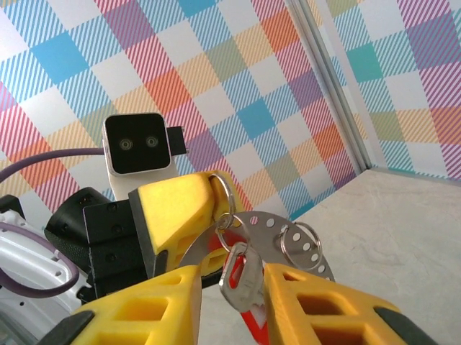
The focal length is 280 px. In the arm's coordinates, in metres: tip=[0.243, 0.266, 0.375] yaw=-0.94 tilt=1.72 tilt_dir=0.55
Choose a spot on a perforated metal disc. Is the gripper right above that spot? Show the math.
Perforated metal disc: pixel (288, 233)
Where the gripper would land: below the image
Gap right in the image ≈ 0.021 m
Gap up in the image ≈ 0.033 m
Image right, in the arm's axes = (cos(yaw), sin(yaw)) = (cos(-0.94), sin(-0.94)) = (0.590, -0.808)
Image up, in the arm's axes = (-sin(yaw), cos(yaw)) = (0.808, 0.590)
Move = gap right · image right + gap up · image up = 0.021 · (0.590, -0.808) + 0.033 · (0.808, 0.590) = (0.039, 0.003) m
Goal = tip + move = (0.243, 0.266) + (0.039, 0.003) = (0.282, 0.269) m
Distance to move = √(0.039² + 0.003²) = 0.039 m
Lined up (within 0.02 m)? 0.039 ≥ 0.02, so no
